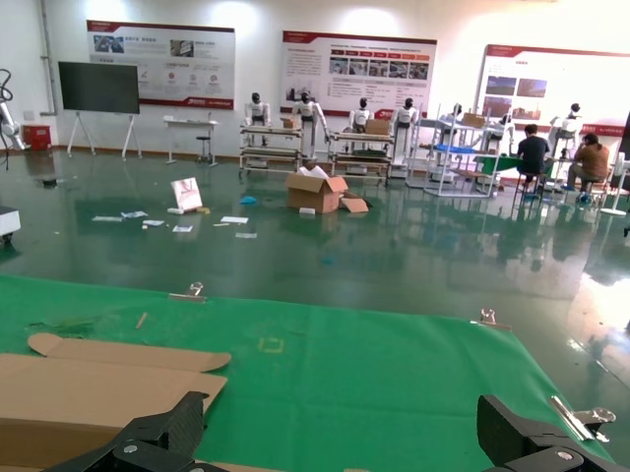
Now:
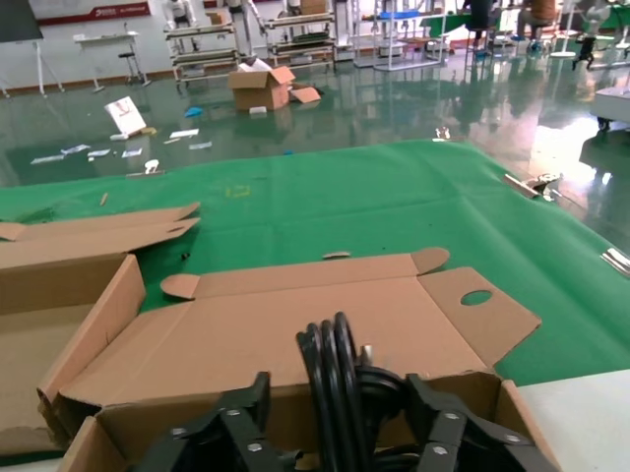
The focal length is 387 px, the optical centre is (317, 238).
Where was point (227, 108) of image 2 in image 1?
[279, 202]
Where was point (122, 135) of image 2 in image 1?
[178, 210]
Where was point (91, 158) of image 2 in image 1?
[144, 226]
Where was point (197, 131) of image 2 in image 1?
[246, 220]
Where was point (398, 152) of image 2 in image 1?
[439, 332]
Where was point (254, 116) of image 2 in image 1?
[303, 215]
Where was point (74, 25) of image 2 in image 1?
[168, 107]
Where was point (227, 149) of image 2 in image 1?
[270, 244]
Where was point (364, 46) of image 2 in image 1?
[418, 168]
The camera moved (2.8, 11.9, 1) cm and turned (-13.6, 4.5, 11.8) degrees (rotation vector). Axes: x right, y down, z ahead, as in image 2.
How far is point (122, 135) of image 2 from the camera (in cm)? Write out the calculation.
In image 1: (178, 210)
Lens distortion: small
Without the rotation = (178, 210) rotated by (13.6, -4.5, -11.8) degrees = (124, 148)
Disparity in y = 148 - 135 = 13 px
Pixels from centre = 148 - 238 = -90 px
Depth = (focal length × move down - pixels from centre × move ahead) / disparity = (387 × 11.9 - (-90) × 1) / 13 = (4605.3 - (-90)) / 13 = 4695.3 / 13 = 361.2 cm
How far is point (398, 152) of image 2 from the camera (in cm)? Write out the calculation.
In image 1: (439, 332)
Lens distortion: small
Without the rotation = (439, 332) rotated by (13.6, -4.5, -11.8) degrees = (411, 215)
Disparity in y = 215 - 152 = 63 px
Pixels from centre = 215 - 238 = -23 px
Depth = (focal length × move down - pixels from centre × move ahead) / disparity = (387 × 11.9 - (-23) × 1) / 63 = (4605.3 - (-23)) / 63 = 4628.3 / 63 = 73.5 cm
